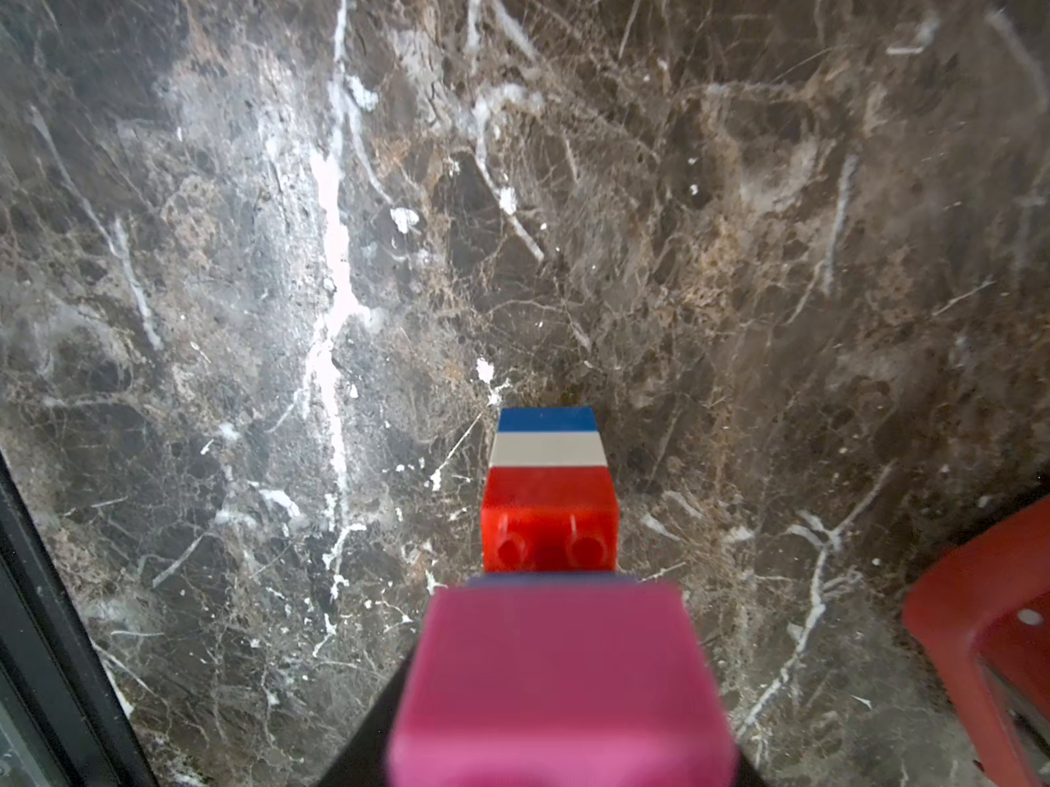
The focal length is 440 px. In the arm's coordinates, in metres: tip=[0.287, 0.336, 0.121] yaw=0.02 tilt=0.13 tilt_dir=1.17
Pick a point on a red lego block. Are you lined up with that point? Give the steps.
Red lego block: at (551, 509)
Going straight down, the gripper lands at: (528, 424)
Offset right in the image: about 0.002 m
Offset up in the image: about 0.023 m (measured in the arm's xy plane; from this camera angle, the point appears below the landing spot)
Image right, in the arm's axes = (cos(yaw), sin(yaw)) = (cos(0.02), sin(0.02)) = (1.000, 0.020)
Image up, in the arm's axes = (-sin(yaw), cos(yaw)) = (-0.020, 1.000)
Move = offset right * image right + offset up * image up = 0.002 * (1.000, 0.020) + 0.023 * (-0.020, 1.000) = (0.002, 0.023) m
New position = tip + move = (0.287, 0.336) + (0.002, 0.023) = (0.289, 0.359) m
Length of the move = sqrt(0.002^2 + 0.023^2) = 0.023 m
Lined up (within 0.02 m)? 0.023 >= 0.02, so no
